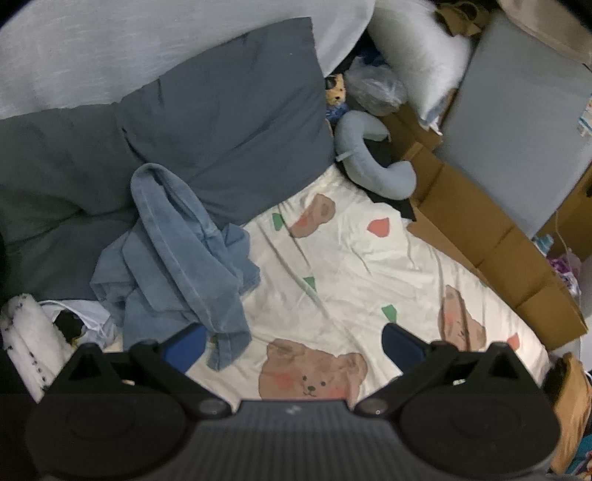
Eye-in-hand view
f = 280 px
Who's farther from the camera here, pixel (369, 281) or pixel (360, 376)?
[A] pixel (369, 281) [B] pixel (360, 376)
A
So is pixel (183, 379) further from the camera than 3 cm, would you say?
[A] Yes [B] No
A
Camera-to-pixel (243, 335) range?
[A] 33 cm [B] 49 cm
B
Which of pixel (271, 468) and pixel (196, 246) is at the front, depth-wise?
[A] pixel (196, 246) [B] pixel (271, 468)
B
